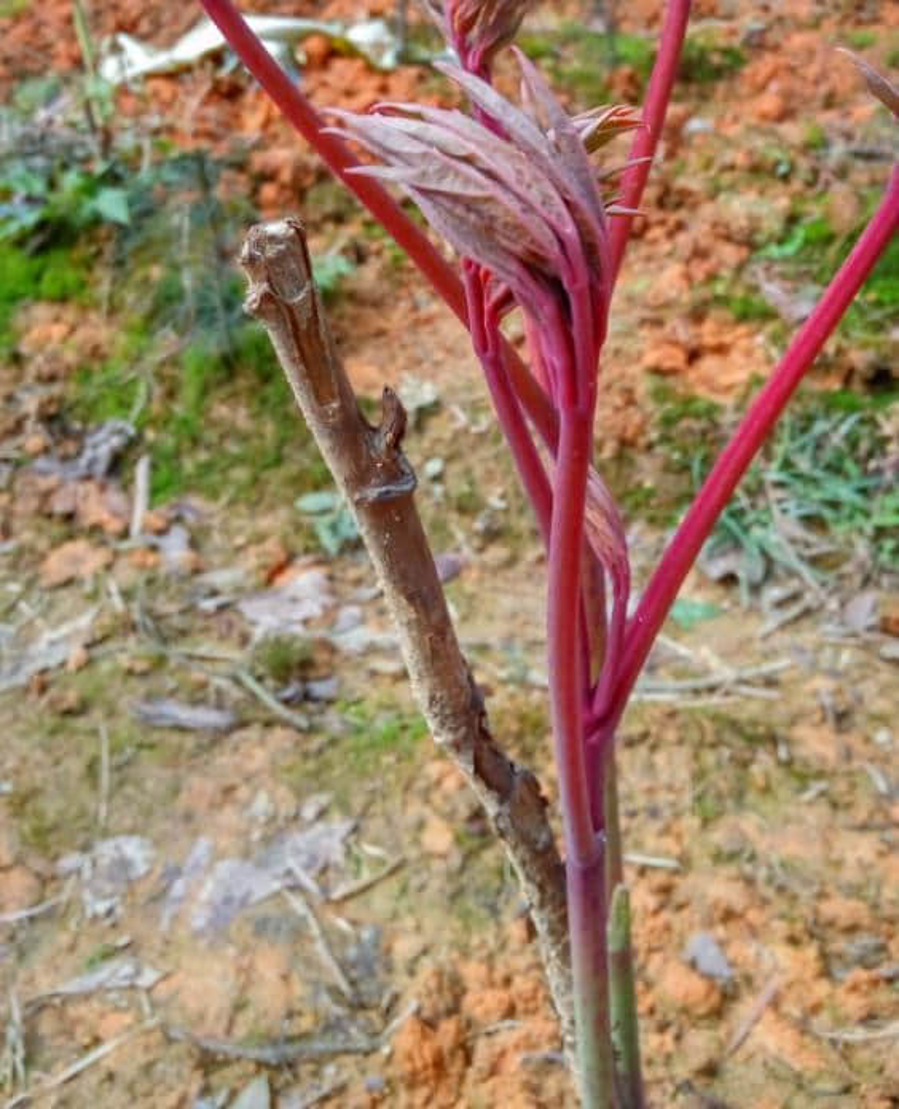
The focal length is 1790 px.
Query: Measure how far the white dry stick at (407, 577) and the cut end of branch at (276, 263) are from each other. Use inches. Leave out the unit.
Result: 3.3
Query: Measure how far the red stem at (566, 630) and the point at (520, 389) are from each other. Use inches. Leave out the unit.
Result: 1.9
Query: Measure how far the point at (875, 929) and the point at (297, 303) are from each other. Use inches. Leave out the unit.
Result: 13.3
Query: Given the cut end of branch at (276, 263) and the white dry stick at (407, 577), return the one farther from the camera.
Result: white dry stick
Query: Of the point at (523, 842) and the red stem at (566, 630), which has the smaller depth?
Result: red stem at (566, 630)
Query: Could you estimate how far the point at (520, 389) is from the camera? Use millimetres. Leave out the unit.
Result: 358
